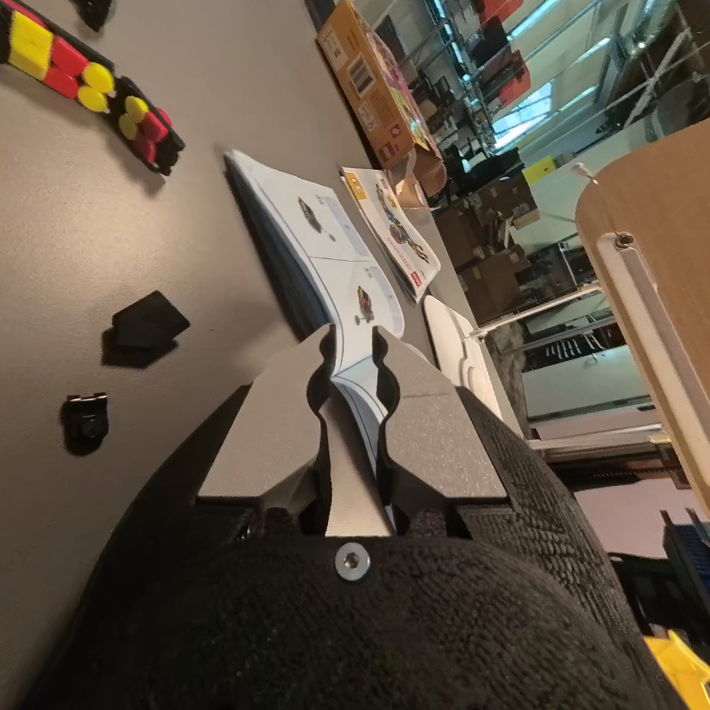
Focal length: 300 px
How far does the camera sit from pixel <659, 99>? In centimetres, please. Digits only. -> 420.3
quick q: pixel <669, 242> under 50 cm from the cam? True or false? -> true
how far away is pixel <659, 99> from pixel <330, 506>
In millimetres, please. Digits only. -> 6966
